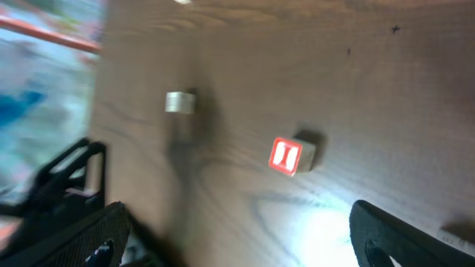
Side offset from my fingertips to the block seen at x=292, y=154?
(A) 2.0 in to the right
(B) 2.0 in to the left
(A) 2.0 in to the right
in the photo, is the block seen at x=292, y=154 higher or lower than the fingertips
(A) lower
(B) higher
(B) higher
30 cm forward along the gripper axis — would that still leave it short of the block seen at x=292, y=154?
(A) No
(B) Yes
(A) No
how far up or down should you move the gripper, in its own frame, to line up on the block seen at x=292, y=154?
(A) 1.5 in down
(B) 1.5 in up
(A) 1.5 in down
